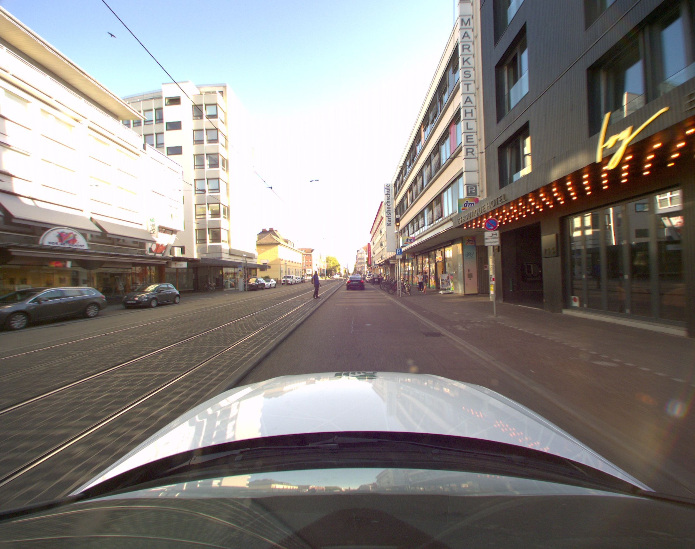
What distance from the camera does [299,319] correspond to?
8779mm

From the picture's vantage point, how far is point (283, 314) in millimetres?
10389

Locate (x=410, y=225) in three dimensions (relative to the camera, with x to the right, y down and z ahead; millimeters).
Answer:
(6361, -5164, 28442)

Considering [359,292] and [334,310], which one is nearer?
[334,310]

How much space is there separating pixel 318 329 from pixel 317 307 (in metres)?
4.45

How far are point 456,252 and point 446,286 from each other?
2415mm

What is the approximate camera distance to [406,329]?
7248mm

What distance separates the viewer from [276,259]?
58.2 m

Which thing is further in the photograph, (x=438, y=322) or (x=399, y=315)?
(x=399, y=315)

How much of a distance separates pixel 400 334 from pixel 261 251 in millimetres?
55713

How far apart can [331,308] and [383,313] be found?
2758mm

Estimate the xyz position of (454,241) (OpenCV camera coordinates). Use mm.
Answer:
(6323, -1930, 16122)

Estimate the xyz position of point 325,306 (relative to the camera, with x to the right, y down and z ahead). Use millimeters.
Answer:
(-1376, 1663, 13112)

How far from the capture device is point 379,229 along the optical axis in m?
62.0

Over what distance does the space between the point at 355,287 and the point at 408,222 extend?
9694 millimetres

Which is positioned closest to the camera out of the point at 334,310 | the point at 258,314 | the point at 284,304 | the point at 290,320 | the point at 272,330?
the point at 272,330

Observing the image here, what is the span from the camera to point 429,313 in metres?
9.97

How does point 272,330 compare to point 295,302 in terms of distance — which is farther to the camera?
point 295,302

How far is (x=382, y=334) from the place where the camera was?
22.0ft

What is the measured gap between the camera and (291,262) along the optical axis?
6910 cm

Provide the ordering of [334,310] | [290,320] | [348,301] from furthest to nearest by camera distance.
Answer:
[348,301] > [334,310] > [290,320]

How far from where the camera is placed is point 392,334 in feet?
22.1

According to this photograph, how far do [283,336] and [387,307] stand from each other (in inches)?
268
